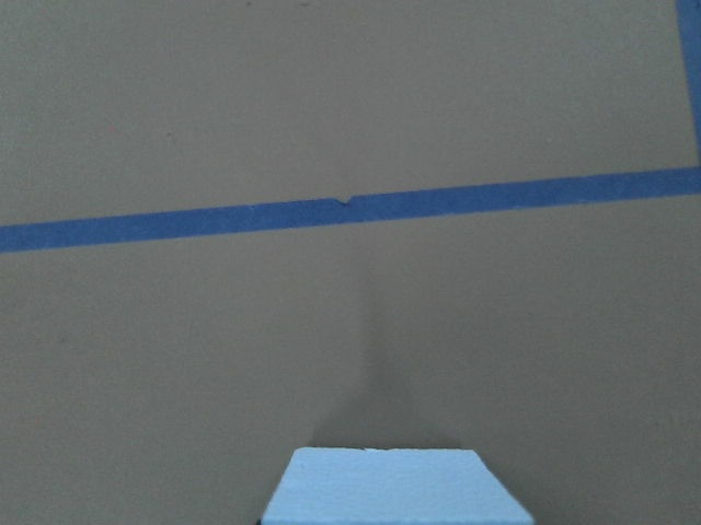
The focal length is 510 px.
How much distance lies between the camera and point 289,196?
189mm

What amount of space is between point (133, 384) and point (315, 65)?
137 millimetres

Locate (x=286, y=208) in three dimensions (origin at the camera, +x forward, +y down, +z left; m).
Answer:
(0.188, -0.021, 0.024)

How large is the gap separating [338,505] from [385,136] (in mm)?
128

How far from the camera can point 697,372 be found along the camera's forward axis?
0.179m

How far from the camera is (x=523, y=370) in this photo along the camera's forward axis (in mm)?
181

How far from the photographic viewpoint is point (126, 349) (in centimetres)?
18.5

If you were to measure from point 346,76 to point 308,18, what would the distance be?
0.091 feet

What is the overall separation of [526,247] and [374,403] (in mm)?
79

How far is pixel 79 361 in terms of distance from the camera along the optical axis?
0.186 meters

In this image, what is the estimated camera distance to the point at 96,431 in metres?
0.183

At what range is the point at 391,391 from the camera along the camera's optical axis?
18.2 cm

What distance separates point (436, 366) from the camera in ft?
0.597

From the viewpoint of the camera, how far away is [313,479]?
13.9cm

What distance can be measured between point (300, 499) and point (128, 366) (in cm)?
9.4

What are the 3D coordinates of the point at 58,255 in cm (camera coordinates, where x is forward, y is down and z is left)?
(18.9, -0.3, 10.9)

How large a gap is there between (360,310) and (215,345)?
0.179 feet

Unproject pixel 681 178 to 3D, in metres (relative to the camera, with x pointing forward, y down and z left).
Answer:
(0.186, -0.032, -0.121)
